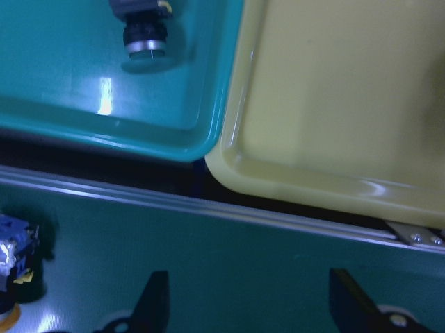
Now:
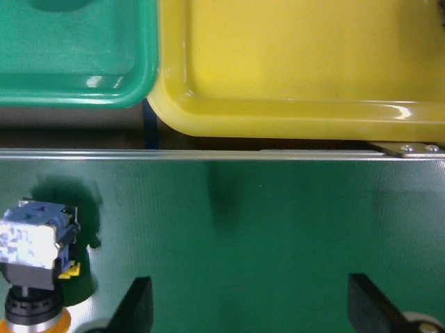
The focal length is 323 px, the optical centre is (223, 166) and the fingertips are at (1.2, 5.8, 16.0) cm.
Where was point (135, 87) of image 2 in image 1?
[198, 147]
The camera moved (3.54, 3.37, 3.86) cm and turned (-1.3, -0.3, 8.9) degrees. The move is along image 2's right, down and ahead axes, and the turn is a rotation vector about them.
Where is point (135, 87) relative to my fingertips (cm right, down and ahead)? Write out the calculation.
Same point in image 1: (198, 147)
Lens distortion: small
With the camera's turn undone = (198, 147) rotated by (1.3, 0.3, -8.9) degrees = (196, 144)
Shift in x = 196 - 135 = 61 px
Pixels from centre = 196 - 223 = -27 px
Depth = (focal length × move right - pixels from centre × move ahead) / shift = (323 × 3.54 - (-27) × 3.86) / 61 = (1143.42 - (-104.22)) / 61 = 1247.64 / 61 = 20.5 cm
Right of the camera = (x - centre x) × depth / focal length = (135 - 223) × 20.5 / 323 = -5.6 cm
Down from the camera = (y - centre y) × depth / focal length = (87 - 166) × 20.5 / 323 = -5.0 cm
From the fingertips = (right, down, depth) - fingertips = (-5.6, -5.0, 20.5) - (1.2, 5.8, 16.0) = (-6.8, -10.8, 4.5) cm
Would the fingertips close on that exact spot? no
